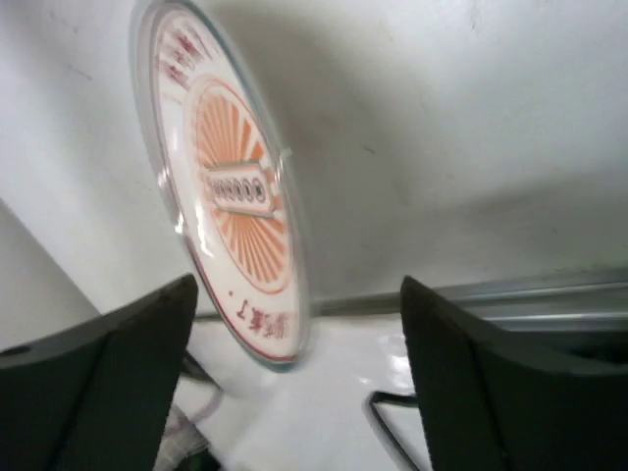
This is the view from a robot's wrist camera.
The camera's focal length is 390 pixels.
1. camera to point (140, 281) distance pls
That's 502 millimetres.
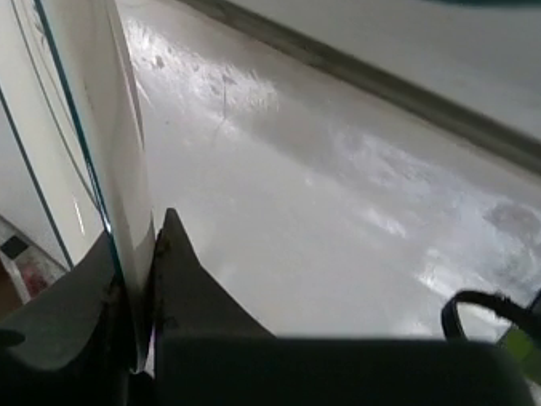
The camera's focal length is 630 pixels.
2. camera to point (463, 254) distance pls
That's 302 millimetres.
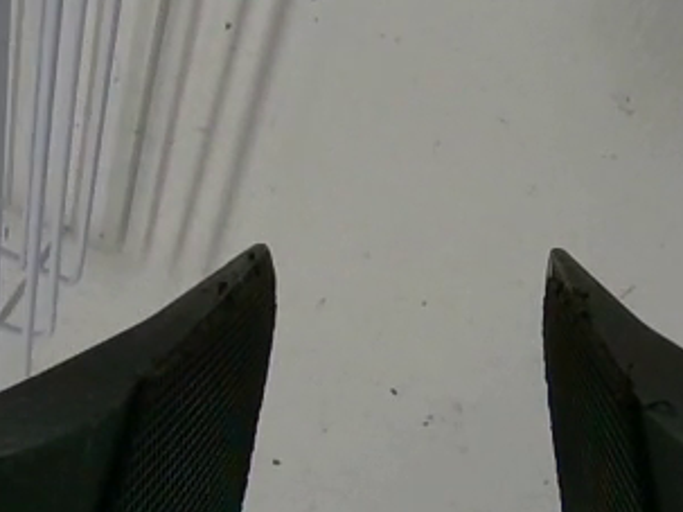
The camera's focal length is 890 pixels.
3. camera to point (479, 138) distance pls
That's 301 millimetres.
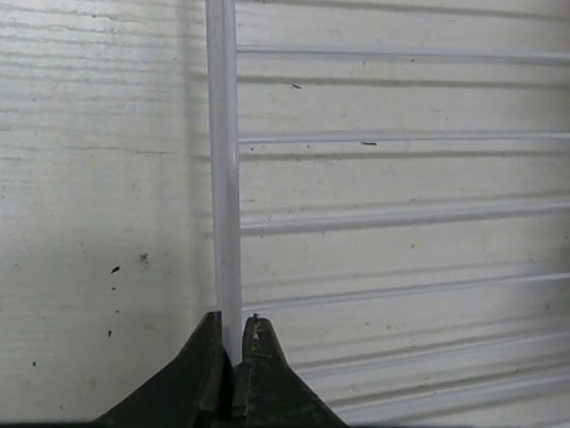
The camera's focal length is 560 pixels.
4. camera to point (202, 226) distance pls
That's 218 millimetres.
